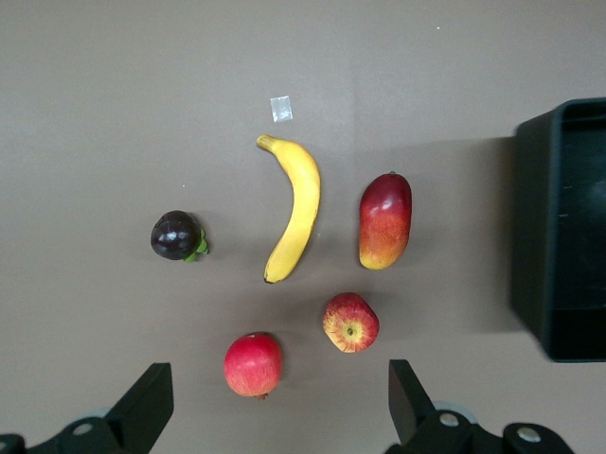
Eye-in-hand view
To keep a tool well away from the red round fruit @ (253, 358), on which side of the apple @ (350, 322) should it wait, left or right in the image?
right
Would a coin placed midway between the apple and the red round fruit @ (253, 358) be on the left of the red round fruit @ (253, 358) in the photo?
no
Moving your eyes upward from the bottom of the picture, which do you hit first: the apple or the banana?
the apple
